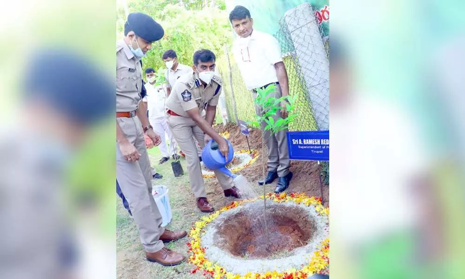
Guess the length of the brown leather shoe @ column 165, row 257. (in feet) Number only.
0.9
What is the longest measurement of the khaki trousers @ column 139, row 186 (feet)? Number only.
3.1
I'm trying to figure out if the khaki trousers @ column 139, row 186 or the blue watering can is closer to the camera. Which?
khaki trousers
